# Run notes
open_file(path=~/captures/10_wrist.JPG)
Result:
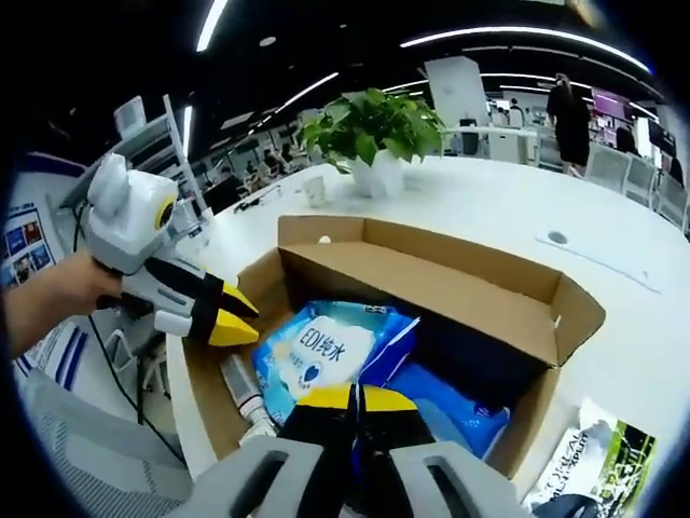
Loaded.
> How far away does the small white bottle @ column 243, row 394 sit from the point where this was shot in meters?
0.173 m
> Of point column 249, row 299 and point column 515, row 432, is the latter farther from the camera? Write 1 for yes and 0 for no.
0
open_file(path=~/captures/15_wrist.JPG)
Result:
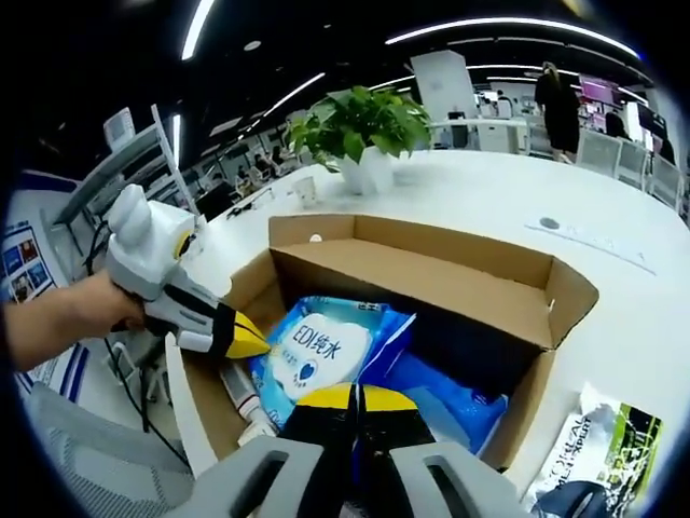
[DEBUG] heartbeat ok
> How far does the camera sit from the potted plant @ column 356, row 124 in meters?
0.437 m
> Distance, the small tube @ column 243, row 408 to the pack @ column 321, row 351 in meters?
0.099 m
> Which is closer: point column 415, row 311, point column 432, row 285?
point column 415, row 311
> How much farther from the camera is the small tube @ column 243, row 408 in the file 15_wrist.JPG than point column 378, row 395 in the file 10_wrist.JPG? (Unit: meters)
0.072 m
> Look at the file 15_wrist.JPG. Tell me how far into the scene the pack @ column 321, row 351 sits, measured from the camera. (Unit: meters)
0.160 m
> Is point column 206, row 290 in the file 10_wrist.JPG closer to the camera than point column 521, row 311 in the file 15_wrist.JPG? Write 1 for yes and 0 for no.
0
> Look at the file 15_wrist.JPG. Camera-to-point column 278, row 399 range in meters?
0.151 m
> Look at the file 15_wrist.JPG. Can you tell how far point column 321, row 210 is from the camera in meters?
0.587 m
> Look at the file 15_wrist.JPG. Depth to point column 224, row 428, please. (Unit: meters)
0.120 m
